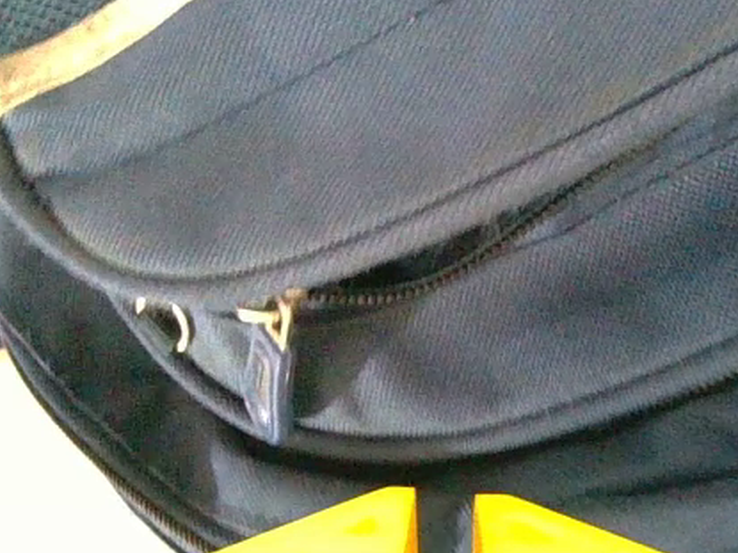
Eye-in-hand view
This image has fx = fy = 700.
Estimate the true distance between the spot at pixel column 143, row 34 and the zip at pixel column 276, row 360. (Unit: cm) Reply in plain English.
5.7 cm or so.
What's the length of the vector from the spot at pixel column 0, row 406 to the spot at pixel column 402, row 221? (Unit: cm) Reply in plain English.
19.7 cm
Compare the depth of the zip at pixel column 276, row 360 and the spot at pixel column 402, row 221. Which is farther? Reply in plain English.
The zip at pixel column 276, row 360 is more distant.
